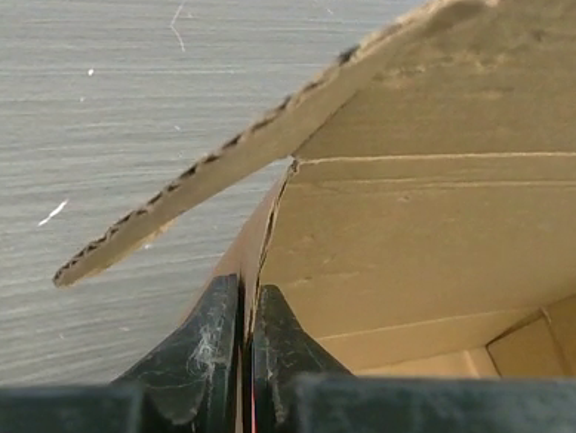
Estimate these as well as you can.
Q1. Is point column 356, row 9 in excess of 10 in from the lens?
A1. Yes.

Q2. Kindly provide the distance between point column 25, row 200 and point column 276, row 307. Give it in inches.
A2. My estimate is 10.8 in.

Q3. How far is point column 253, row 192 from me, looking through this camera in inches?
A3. Approximately 16.2 in.

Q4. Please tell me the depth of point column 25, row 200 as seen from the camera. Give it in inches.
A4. Its depth is about 13.6 in.

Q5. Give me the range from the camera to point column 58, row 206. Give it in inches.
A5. I'd say 13.8 in.

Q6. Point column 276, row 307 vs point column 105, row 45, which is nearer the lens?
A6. That would be point column 276, row 307.

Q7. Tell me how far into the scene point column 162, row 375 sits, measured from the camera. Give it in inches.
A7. I'd estimate 3.4 in.

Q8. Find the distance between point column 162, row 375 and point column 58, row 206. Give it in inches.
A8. It's about 11.6 in.

